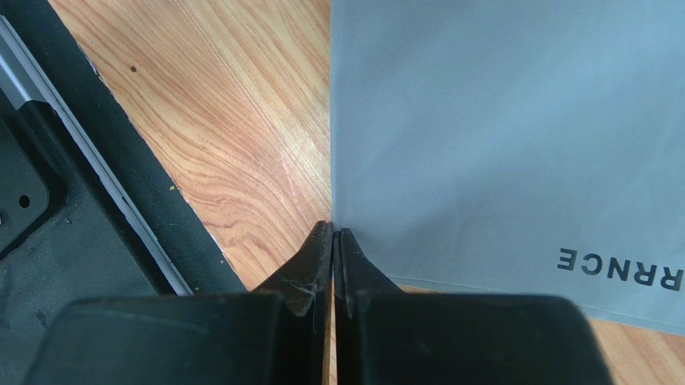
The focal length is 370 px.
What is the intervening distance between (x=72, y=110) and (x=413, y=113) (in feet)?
0.61

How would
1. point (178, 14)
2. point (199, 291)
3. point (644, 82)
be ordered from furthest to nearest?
1. point (199, 291)
2. point (178, 14)
3. point (644, 82)

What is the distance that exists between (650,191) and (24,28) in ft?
1.00

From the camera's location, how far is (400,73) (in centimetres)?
14.4

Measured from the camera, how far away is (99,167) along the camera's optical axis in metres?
0.19

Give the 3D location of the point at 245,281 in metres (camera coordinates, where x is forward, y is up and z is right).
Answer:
(0.165, -0.040, -0.044)

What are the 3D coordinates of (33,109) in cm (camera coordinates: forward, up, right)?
(17.9, 4.1, -15.3)

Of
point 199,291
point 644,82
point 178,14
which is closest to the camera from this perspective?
point 644,82

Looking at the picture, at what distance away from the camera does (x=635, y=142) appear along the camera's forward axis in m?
0.13

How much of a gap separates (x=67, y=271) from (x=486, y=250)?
196 millimetres

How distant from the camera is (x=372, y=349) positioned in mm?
32

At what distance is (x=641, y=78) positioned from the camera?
0.418 ft

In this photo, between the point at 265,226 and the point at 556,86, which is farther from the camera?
the point at 265,226

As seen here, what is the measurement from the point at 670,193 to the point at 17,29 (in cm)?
31.4

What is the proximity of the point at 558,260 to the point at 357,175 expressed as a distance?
0.08 meters

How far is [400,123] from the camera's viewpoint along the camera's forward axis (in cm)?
14.5

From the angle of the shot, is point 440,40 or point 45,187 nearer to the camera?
point 440,40

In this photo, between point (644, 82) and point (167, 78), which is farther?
point (167, 78)

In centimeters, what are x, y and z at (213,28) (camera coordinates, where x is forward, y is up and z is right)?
(16.0, 7.2, -5.6)

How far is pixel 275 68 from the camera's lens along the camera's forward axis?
156mm

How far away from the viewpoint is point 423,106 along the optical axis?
14.3 cm

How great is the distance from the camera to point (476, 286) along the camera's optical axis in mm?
144

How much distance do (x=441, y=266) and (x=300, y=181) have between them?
0.07 meters
